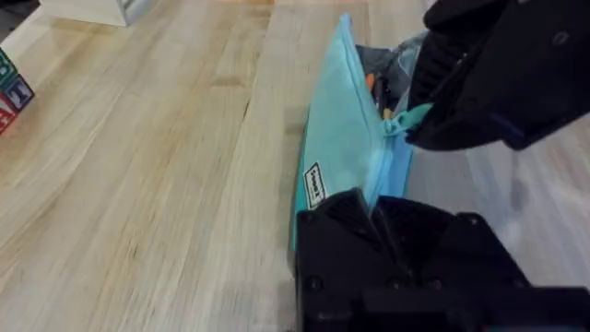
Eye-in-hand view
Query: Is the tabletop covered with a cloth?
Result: No, the wooden surface is bare.
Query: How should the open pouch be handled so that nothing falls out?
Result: Keep its opening facing up
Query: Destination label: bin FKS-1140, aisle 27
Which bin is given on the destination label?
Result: FKS-1140
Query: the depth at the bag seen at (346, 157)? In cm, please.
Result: 21.9
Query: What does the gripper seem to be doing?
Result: Opening or closing a zipper
